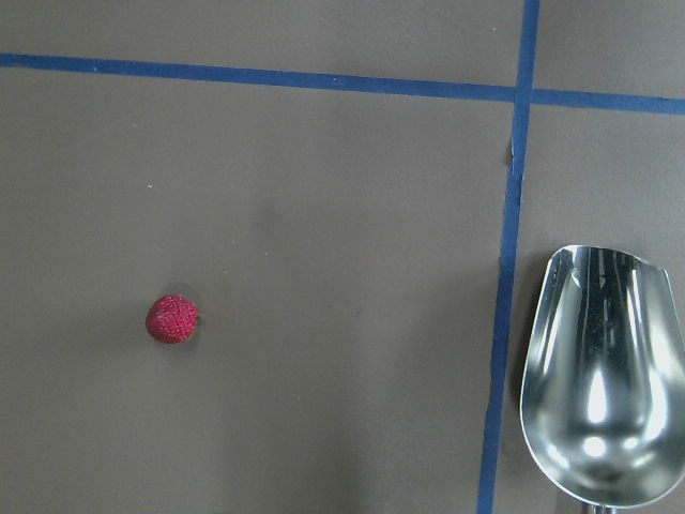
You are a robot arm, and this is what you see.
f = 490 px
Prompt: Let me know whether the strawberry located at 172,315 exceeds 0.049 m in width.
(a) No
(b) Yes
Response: (a)

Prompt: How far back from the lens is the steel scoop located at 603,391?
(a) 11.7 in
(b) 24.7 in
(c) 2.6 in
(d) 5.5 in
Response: (a)

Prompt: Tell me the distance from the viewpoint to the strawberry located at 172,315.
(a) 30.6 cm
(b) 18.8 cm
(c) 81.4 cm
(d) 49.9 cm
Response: (a)

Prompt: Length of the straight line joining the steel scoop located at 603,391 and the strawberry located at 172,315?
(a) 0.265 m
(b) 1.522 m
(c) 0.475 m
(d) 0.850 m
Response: (a)

